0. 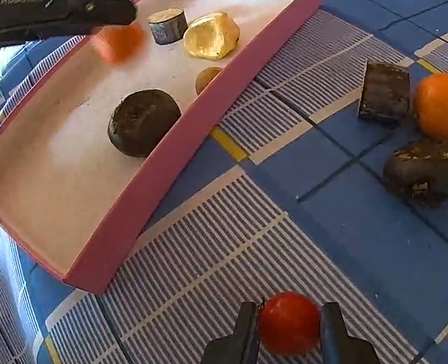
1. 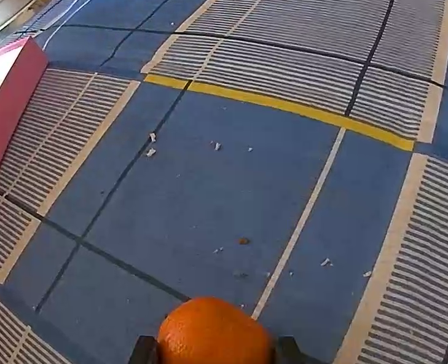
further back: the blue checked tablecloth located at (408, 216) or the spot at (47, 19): spot at (47, 19)
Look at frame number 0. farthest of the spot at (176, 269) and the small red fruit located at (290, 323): spot at (176, 269)
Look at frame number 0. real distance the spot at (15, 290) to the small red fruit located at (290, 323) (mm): 190
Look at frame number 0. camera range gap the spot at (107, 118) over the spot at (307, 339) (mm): 131
